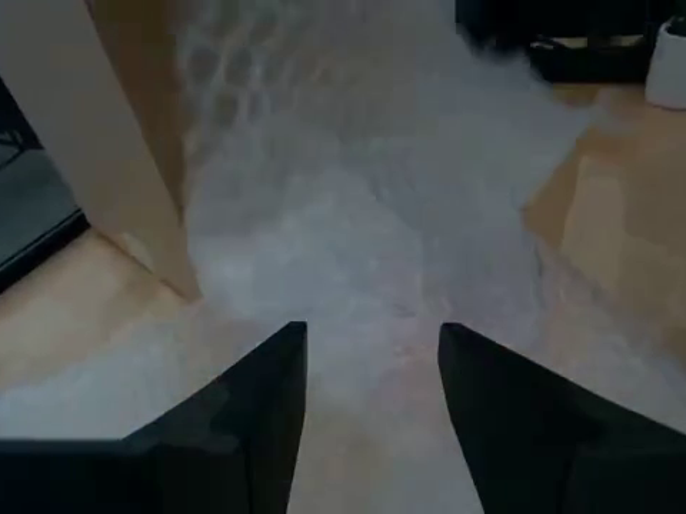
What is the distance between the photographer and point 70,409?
31.3 centimetres

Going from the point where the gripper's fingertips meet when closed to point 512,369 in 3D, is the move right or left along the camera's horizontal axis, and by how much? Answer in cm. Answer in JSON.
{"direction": "right", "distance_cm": 2.2}

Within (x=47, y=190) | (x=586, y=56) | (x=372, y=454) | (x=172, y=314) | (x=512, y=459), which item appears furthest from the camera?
(x=47, y=190)

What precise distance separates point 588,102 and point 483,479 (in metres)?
0.595

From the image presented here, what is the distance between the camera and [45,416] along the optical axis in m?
0.310

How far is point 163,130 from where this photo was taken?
0.859 feet

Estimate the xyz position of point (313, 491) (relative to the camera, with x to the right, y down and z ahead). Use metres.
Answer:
(-0.016, 0.130, 0.254)

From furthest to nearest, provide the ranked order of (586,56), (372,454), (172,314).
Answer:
(586,56), (172,314), (372,454)

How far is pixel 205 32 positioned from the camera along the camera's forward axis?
0.255 metres

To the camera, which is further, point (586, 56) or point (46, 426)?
point (586, 56)

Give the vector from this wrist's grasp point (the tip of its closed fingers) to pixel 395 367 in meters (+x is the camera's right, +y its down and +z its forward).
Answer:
(0.029, 0.055, 0.207)

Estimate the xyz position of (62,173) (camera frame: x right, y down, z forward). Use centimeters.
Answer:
(-28.0, -8.4, 45.0)

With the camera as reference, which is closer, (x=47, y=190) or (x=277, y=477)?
(x=277, y=477)

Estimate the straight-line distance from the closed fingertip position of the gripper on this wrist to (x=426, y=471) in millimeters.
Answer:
181

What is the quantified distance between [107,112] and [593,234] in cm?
36.6

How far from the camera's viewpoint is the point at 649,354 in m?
0.287

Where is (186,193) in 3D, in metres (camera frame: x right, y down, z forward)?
(-0.099, -0.040, 0.290)

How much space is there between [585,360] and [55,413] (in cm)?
35.5

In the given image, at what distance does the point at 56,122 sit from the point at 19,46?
0.061m

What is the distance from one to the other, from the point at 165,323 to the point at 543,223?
0.327 m

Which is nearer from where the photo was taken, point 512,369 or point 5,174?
point 512,369

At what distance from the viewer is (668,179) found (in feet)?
1.382

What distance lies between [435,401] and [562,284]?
0.135 metres

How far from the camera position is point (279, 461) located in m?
0.075

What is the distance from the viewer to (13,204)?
211.5 centimetres

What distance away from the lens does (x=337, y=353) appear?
328mm

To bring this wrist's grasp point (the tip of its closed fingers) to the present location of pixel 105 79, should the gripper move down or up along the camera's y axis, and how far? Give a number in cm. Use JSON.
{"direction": "up", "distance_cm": 11.6}
